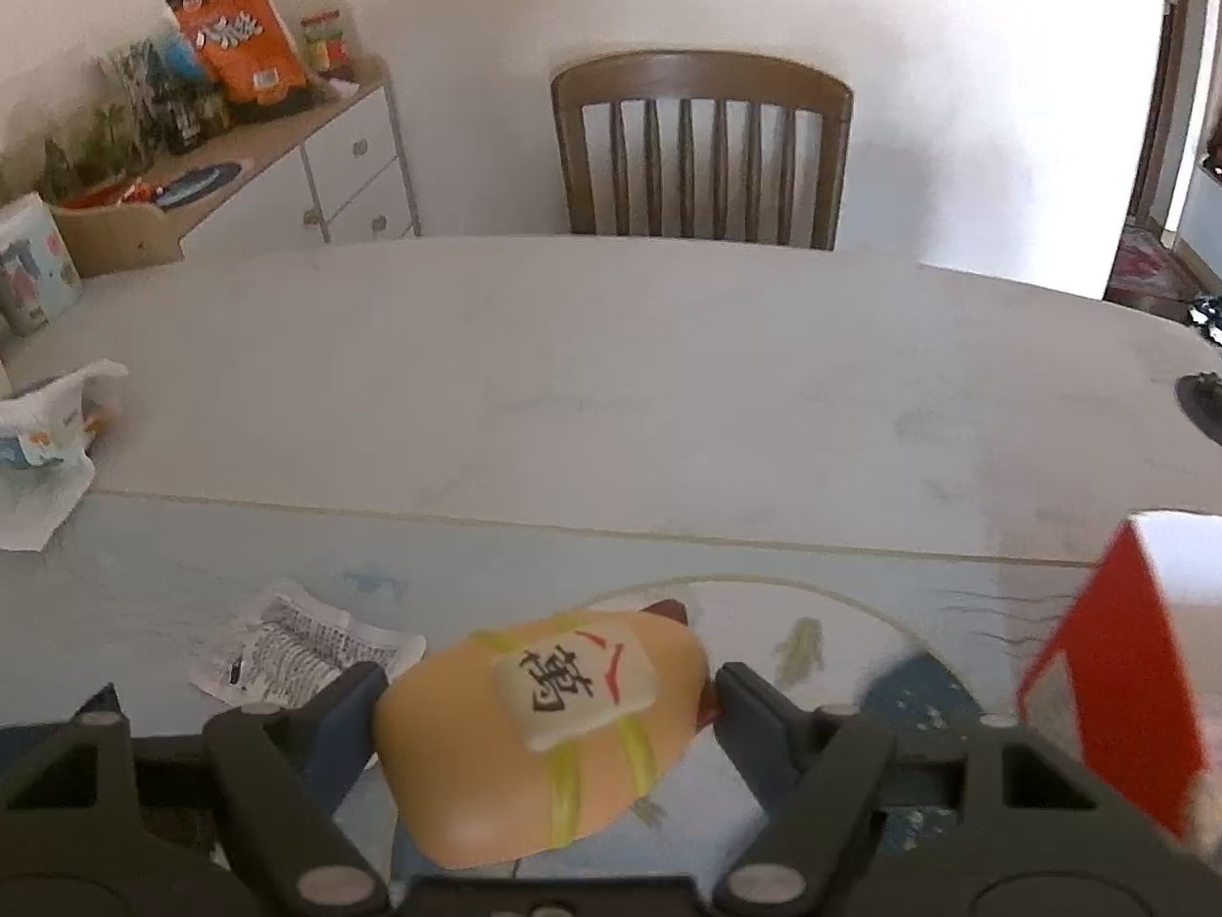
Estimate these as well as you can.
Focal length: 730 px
depth from camera for the tan squishy toy Answer: 4.4 inches
Quick one: is the tan squishy toy under 3.5 inches wide? Write 1 for yes and 0 for no. Answer: 1
I want to know how far the red box is from the camera. Answer: 6.8 inches
